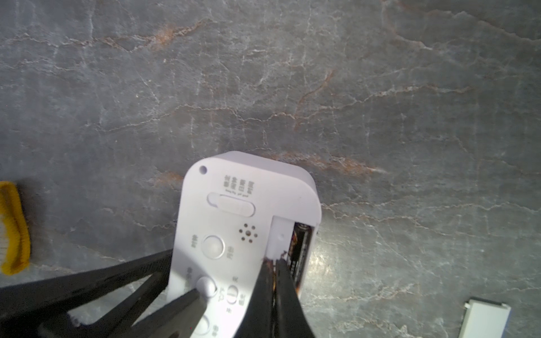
The vector from the surface at (493, 198) to the thin white cover strip @ (485, 318) has a length of 80 millimeters.
Between the thin white cover strip @ (485, 318) and the black-and-gold battery @ (300, 248), the one lying at greater depth is the thin white cover strip.
Of the two, the surface at (487, 101) and the surface at (52, 140), the farther is the surface at (52, 140).
Relative to the camera, the surface at (237, 82) sits at a depth of 138 millimeters.
